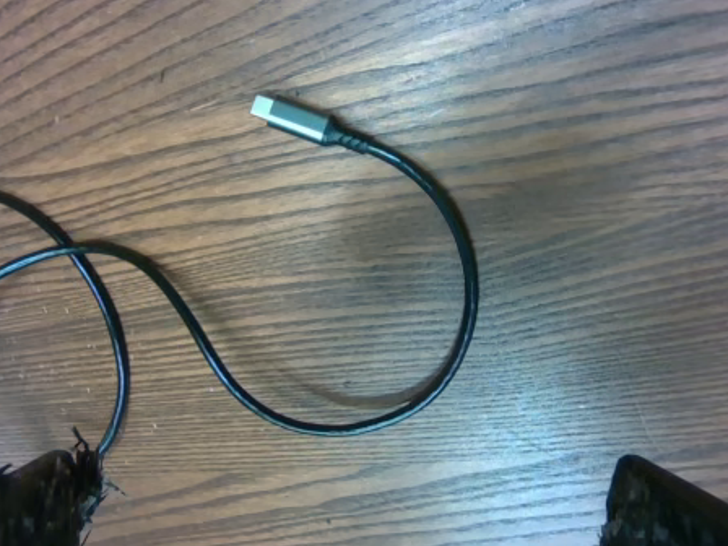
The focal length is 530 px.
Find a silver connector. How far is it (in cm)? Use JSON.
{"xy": [281, 112], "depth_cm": 18.5}
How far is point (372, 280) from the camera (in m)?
0.20
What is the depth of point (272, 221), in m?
0.21
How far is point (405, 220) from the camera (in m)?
0.19
